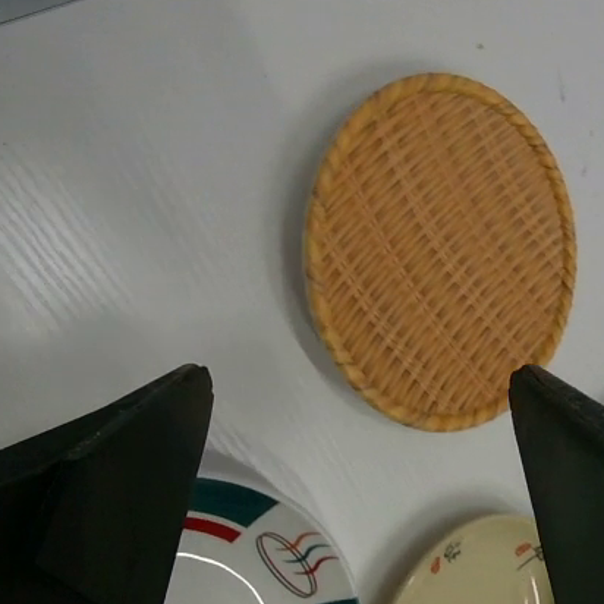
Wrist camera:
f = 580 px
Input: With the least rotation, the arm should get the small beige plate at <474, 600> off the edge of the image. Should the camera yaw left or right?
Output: left
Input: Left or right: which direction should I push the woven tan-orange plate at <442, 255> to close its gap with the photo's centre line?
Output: left
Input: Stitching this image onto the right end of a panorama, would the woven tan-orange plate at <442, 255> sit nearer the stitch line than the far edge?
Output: no
